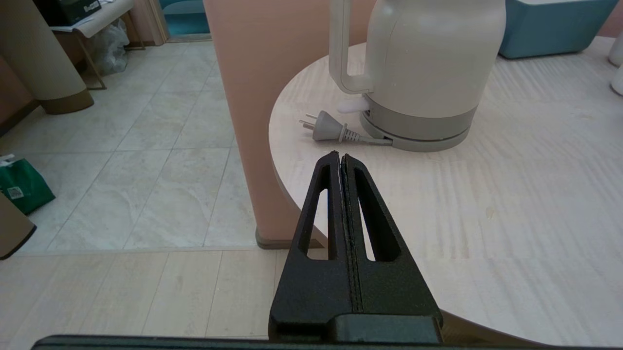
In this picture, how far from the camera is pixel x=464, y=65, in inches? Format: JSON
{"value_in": 12.6}

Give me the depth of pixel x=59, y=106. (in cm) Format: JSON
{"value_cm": 186.3}

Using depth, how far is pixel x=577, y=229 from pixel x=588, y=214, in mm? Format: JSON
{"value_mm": 28}

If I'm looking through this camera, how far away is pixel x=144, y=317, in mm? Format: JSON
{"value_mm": 1035}

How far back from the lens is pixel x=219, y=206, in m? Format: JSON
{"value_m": 1.356}

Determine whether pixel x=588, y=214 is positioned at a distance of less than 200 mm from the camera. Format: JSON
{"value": false}

